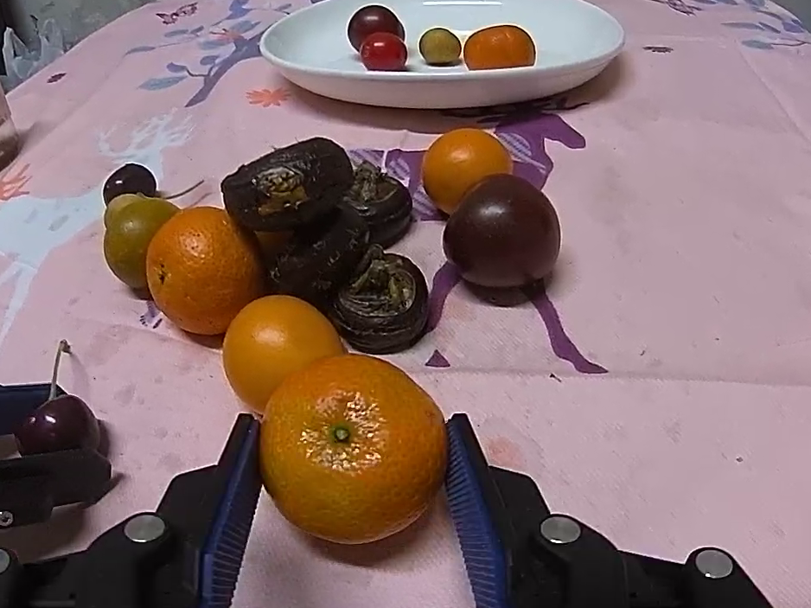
Prompt: Is the pink cloth at (694, 386) supposed to come closer to the camera or go farther from the camera to get to the white plate at (578, 38)? Return JSON.
Response: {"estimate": "farther"}

Prompt: Seen from the wrist camera, is moving the pink cloth at (694, 386) toward the orange at (353, 440) a move to the right or to the left? Return JSON.
Response: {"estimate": "left"}

Prompt: In the wrist camera image, does the white plate at (578, 38) need to be moved right or left to be at the orange at (353, 440)? Return JSON.
Response: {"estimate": "left"}

Prompt: Along the camera's depth axis, is the white plate at (578, 38) farther or closer than the orange at (353, 440)? Return JSON.
Response: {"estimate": "farther"}

Prompt: To bring the white plate at (578, 38) over to the orange at (353, 440), does the robot need to move it down or up in the image? Return JSON.
Response: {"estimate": "down"}

Prompt: Does the orange at (353, 440) measure under 0.9 in across? Return JSON.
Response: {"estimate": false}

